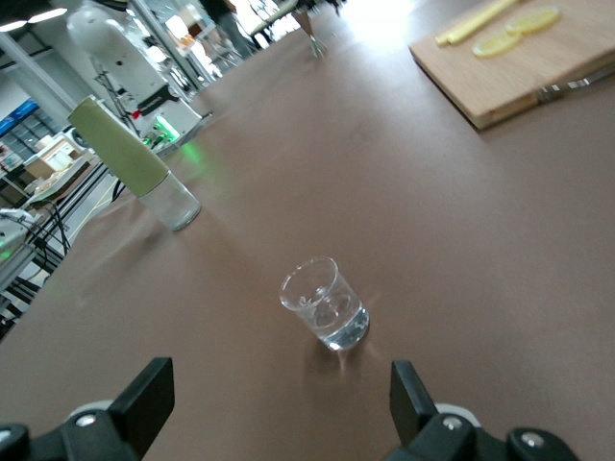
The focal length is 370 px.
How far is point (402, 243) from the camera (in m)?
0.34
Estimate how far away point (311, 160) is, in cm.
55.9
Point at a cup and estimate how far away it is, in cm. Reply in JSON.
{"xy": [340, 306], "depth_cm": 27.1}
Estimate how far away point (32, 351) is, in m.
0.60
